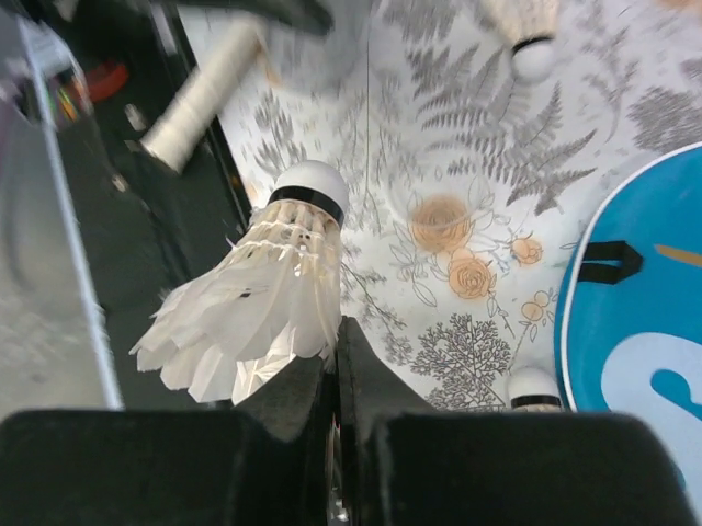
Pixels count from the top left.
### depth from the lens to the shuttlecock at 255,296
4.9 in

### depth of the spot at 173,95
14.7 in

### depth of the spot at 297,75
14.3 in

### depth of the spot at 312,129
13.8 in

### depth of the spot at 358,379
3.6 in

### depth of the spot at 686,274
10.5 in

